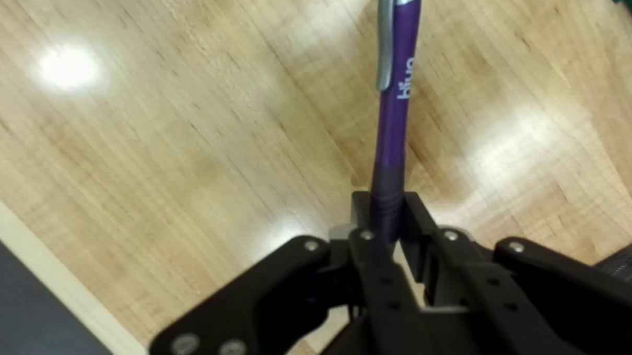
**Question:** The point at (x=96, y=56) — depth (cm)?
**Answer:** Somewhere near 18.3 cm.

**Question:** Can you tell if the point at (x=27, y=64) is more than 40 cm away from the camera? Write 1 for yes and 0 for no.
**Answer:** 0

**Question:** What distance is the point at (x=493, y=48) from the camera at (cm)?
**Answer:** Close to 17.8 cm.

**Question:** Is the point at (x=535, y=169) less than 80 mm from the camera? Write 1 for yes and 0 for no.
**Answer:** 0

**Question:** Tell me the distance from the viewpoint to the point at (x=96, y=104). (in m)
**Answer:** Maybe 0.189 m.

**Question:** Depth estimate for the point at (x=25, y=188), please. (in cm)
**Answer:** The depth is 20.1 cm.

